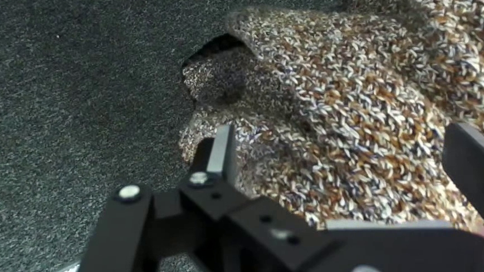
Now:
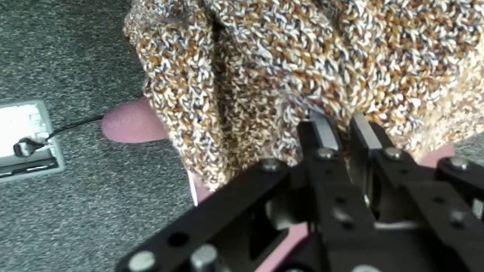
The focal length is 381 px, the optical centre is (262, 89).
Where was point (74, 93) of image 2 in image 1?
hidden
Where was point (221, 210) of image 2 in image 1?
on the gripper
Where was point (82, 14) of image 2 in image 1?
[114, 155]
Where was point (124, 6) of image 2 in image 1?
[153, 135]
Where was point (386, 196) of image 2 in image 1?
on the gripper
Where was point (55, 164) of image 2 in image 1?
out of view
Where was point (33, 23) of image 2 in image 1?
[69, 179]
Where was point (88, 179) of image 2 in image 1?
out of view
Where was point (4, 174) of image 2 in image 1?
out of view
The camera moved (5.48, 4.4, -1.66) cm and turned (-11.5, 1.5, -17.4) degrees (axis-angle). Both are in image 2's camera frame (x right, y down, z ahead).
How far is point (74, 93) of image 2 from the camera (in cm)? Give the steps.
Same point in image 1: hidden, so can't triangulate
Depth ≈ 97.2 cm
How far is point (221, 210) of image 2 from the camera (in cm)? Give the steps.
Same point in image 1: it moves with the camera, so can't triangulate
Depth ≈ 10.0 cm
